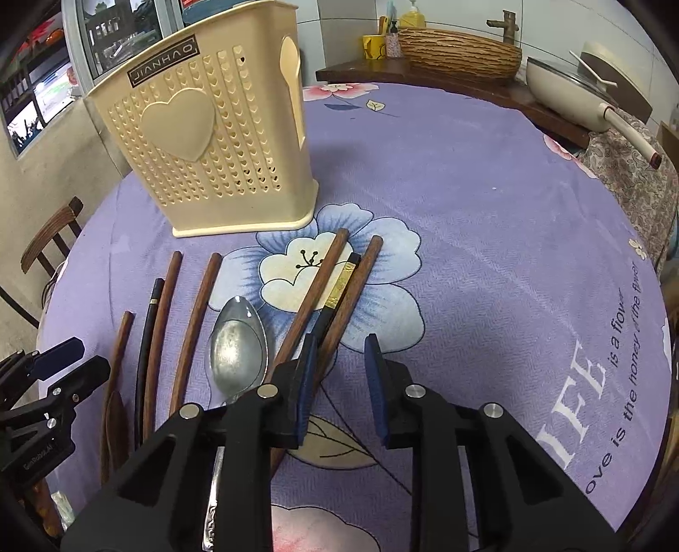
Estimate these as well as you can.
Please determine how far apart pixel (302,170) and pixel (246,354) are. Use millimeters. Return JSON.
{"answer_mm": 124}
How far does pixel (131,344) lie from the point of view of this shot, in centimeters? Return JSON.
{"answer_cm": 14.2}
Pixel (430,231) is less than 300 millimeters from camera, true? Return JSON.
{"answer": true}
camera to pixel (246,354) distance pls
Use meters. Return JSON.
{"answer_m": 0.124}
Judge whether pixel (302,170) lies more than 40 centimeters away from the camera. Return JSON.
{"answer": false}
